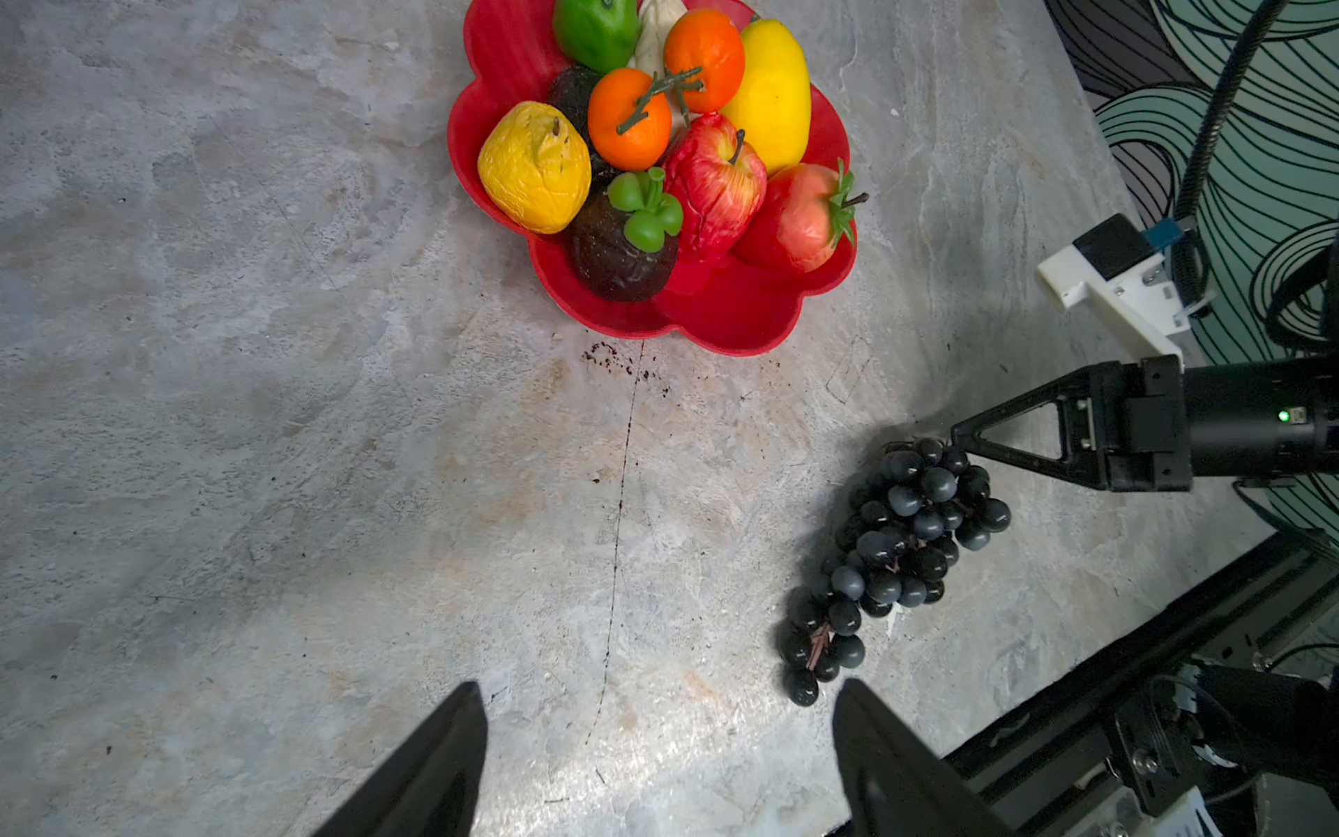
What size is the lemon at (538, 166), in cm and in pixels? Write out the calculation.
Real size ≈ 5.0 cm
Opposite edges: (499, 207), (575, 130)
Size in pixels = √((575 − 499)² + (207 − 130)²) = 108 px
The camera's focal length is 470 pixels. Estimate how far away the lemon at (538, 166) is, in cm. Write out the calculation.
Distance = focal length × real size / size in pixels = 470 × 5.0 / 108 = 21.8 cm
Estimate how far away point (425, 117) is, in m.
0.287
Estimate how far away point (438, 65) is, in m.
0.297
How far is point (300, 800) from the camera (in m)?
0.200
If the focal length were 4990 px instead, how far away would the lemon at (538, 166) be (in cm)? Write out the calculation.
Distance = focal length × real size / size in pixels = 4990 × 5.0 / 108 = 231.0 cm
